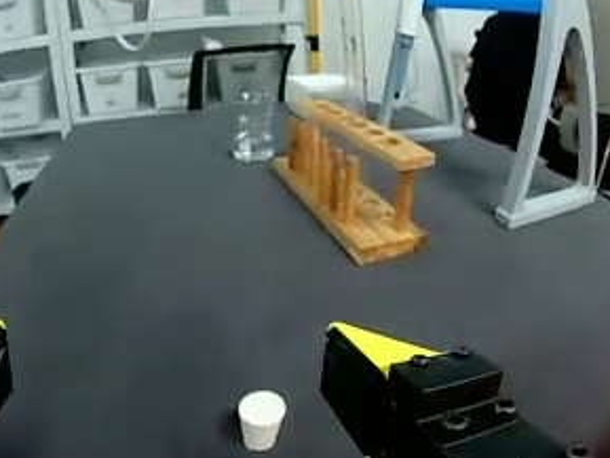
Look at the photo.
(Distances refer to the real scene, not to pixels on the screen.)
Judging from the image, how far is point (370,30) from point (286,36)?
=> 0.65m
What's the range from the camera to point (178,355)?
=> 0.26m
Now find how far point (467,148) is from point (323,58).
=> 2.11m
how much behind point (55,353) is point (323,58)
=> 2.30m
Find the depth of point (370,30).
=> 2.60m
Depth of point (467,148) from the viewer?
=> 0.64m
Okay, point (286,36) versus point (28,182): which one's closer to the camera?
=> point (28,182)
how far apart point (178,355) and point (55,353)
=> 0.08m
